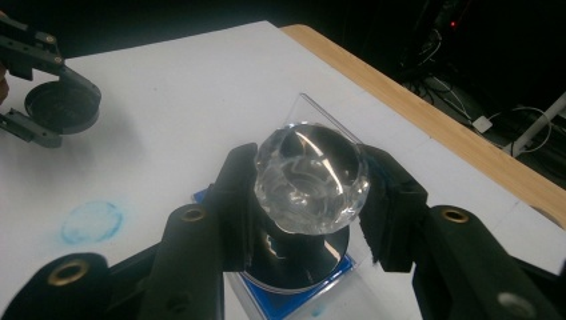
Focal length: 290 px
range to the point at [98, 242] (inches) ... 9.7
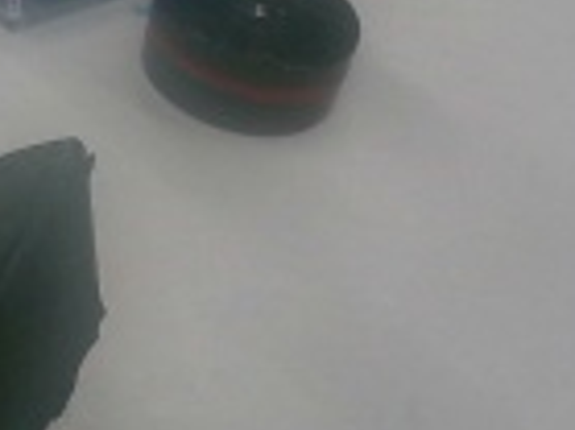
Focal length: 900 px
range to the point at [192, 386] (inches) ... 6.6
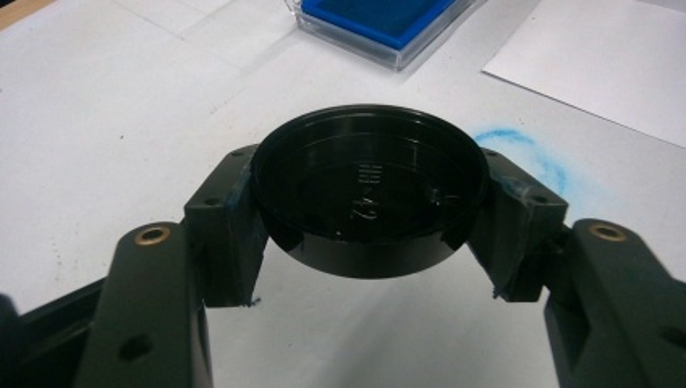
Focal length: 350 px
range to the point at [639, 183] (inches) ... 6.1
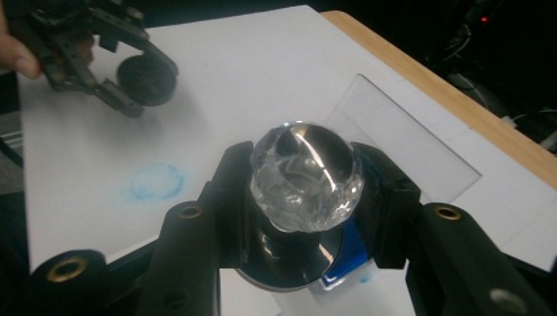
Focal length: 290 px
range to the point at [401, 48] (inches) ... 58.4
